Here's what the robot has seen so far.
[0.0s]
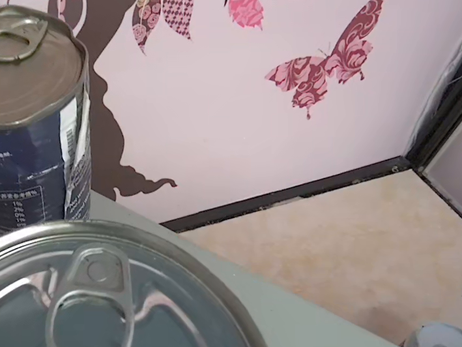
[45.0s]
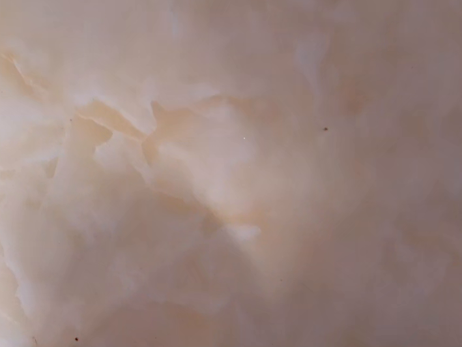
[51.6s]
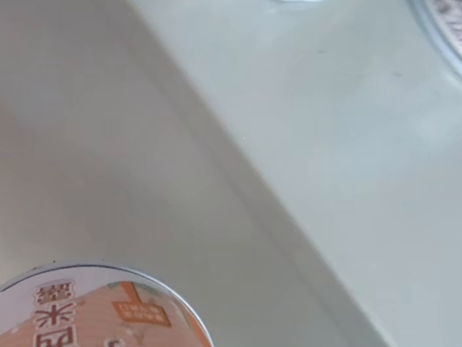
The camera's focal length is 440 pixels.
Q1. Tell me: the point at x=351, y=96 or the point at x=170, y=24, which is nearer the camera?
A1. The point at x=170, y=24

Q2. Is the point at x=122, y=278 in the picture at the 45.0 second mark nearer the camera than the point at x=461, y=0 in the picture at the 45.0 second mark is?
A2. Yes

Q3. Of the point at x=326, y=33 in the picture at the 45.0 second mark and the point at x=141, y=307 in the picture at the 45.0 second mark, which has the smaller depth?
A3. The point at x=141, y=307 in the picture at the 45.0 second mark

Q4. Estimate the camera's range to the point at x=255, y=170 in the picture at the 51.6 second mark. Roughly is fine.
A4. 0.11 metres

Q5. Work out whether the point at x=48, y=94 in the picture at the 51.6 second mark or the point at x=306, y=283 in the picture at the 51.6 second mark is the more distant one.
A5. The point at x=48, y=94 in the picture at the 51.6 second mark

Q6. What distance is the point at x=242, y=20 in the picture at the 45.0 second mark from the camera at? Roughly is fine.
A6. 0.16 metres

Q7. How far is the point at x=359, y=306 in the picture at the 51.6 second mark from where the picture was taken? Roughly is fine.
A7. 0.12 metres

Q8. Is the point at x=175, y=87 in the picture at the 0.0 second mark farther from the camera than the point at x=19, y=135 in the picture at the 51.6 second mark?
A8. Yes

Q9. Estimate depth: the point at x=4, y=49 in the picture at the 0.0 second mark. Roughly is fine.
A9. 0.16 metres

